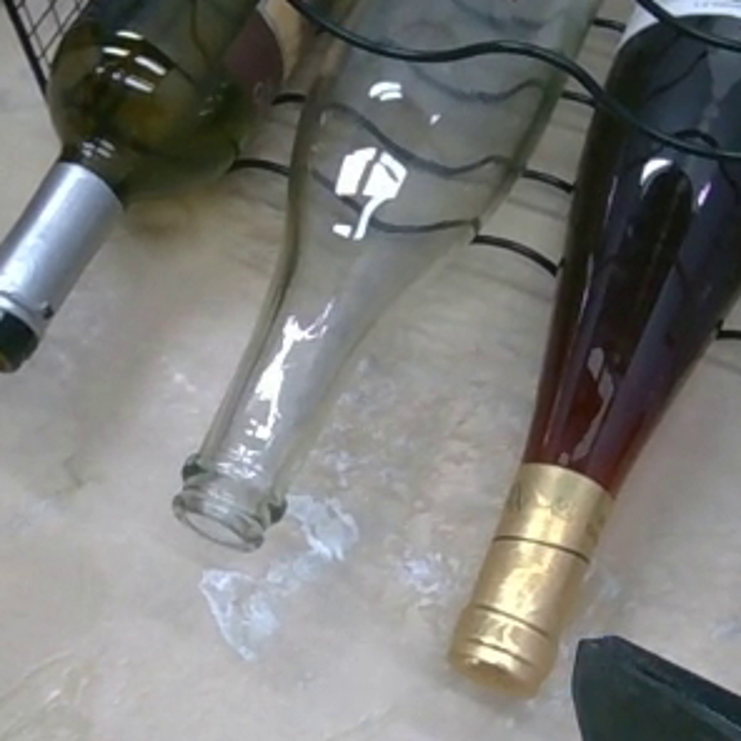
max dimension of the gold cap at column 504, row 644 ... 6.5 centimetres
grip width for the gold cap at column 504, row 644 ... 2.5 centimetres
